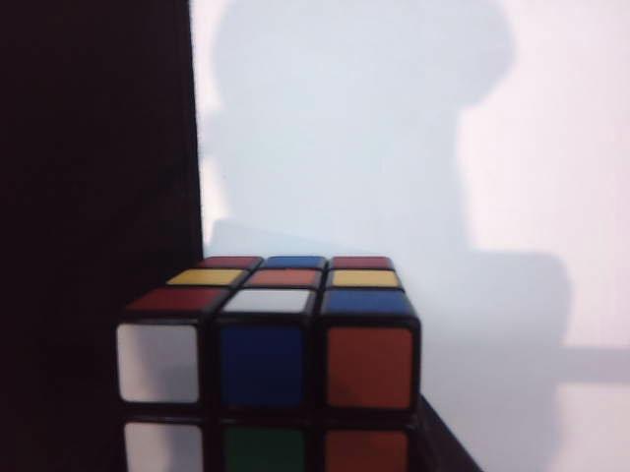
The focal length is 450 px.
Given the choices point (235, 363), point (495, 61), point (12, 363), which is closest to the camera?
point (235, 363)

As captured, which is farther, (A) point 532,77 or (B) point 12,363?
(B) point 12,363

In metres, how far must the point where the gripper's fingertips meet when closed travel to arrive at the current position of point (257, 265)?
0.042

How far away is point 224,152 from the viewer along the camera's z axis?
5.25 inches

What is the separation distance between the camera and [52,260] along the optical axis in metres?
0.139

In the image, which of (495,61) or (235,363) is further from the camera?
(495,61)

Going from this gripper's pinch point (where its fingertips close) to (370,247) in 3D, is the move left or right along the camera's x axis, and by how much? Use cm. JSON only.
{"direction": "right", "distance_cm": 2.4}

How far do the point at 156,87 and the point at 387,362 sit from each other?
0.100 m

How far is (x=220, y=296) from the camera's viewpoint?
9.4 centimetres

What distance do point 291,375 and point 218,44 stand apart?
0.314 feet

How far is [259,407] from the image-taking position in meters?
0.083

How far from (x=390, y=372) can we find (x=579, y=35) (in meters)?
0.107

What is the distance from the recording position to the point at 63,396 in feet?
0.478

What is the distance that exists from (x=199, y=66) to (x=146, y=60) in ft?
0.048

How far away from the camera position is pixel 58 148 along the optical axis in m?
0.133

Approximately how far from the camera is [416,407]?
0.082 meters

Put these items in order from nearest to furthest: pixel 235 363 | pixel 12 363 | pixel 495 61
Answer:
pixel 235 363 → pixel 495 61 → pixel 12 363

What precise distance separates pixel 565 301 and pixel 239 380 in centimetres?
10.2

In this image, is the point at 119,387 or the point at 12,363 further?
the point at 12,363

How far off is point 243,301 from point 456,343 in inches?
3.05

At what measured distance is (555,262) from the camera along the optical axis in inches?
5.22

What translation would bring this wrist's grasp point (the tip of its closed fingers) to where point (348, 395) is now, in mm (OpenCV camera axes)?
(14, -8, -14)

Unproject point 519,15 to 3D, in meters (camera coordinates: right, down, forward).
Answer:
(0.054, -0.060, 0.123)

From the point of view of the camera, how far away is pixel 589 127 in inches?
4.96

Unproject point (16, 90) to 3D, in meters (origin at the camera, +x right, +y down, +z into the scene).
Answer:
(-0.089, -0.042, 0.131)

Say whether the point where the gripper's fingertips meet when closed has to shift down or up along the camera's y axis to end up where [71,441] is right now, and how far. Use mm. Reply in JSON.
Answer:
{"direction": "down", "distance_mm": 31}

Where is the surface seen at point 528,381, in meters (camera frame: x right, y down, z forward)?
(0.064, 0.045, 0.139)
